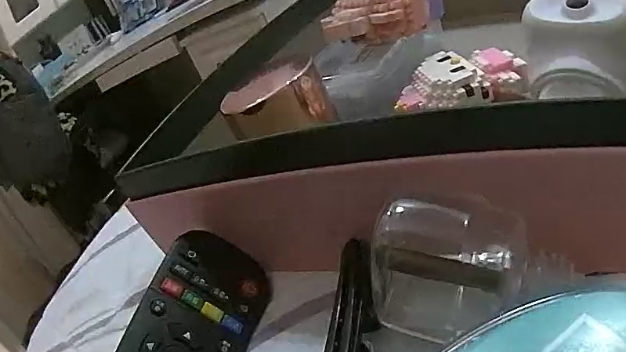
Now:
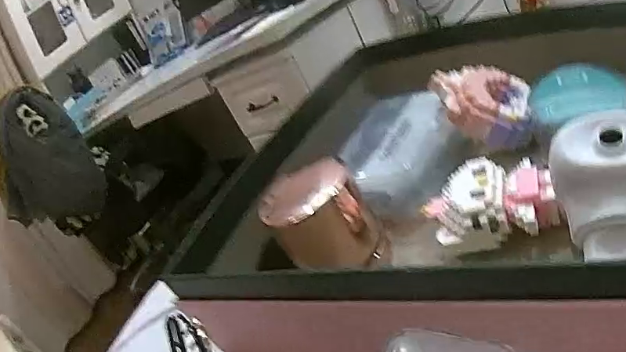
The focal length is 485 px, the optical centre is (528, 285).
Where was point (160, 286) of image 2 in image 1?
[115, 215]
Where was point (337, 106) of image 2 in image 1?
[307, 29]
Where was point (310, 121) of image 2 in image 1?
[279, 39]
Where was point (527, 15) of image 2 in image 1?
out of view
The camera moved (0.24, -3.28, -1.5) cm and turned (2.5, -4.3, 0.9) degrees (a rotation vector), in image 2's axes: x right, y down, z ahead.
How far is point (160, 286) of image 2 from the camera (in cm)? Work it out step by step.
Match in image 1: (115, 215)
Lens distortion: too large to triangulate
Estimated depth ~ 27.3 cm
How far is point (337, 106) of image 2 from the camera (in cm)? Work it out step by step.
Match in image 1: (307, 29)
Lens distortion: too large to triangulate
Estimated depth ~ 29.6 cm
